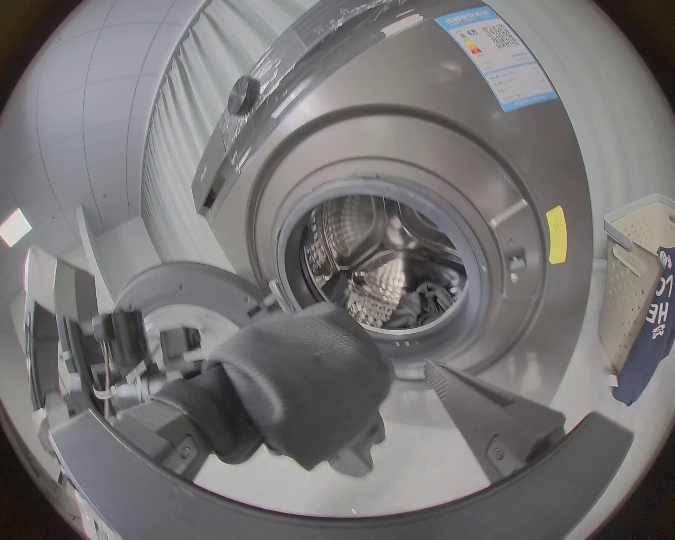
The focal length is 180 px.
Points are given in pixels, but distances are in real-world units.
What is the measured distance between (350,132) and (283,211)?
145mm

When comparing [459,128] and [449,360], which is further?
[449,360]

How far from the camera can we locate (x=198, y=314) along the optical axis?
0.286 meters

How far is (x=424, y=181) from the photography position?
0.513 feet

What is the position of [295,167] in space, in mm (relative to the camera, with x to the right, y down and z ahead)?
(-56, -132, 213)

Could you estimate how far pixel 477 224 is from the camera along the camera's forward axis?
149 millimetres

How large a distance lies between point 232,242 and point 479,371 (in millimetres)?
506

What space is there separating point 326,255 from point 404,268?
0.259m

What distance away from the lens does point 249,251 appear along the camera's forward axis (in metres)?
0.333

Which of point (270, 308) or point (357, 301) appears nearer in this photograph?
point (270, 308)

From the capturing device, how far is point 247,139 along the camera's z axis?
0.204 metres

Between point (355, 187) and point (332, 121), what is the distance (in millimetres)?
77

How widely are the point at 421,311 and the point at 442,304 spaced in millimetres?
63

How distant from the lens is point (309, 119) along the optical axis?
0.531ft

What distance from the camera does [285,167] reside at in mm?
217

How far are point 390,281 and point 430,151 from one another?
466 millimetres

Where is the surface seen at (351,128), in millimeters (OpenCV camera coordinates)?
(13, -146, 159)

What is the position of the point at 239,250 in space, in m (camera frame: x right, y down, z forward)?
(-0.205, -0.042, 0.349)

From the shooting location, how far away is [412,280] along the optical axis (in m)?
0.554

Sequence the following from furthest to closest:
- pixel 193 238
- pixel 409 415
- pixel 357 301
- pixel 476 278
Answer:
pixel 193 238 > pixel 357 301 > pixel 409 415 > pixel 476 278

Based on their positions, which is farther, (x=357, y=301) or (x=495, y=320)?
(x=357, y=301)

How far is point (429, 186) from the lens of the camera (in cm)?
15.6

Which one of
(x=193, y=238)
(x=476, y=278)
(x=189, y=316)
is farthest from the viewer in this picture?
(x=193, y=238)
